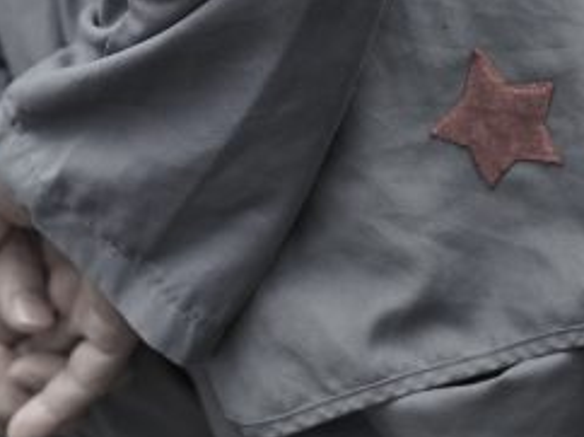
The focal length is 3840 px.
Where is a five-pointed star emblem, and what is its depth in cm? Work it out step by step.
Location: (500, 121)
Edge pixels: (466, 73), (541, 162)
Size in pixels = √((541 - 466)² + (162 - 73)²) = 116 px
True size ≈ 5.3 cm
Distance = focal length · true size / size in pixels = 3840 · 5.3 / 116 = 175.4 cm
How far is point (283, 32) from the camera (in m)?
1.72
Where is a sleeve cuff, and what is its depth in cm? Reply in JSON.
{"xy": [92, 245], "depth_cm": 177.4}
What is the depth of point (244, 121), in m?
1.73
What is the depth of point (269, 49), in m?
1.72
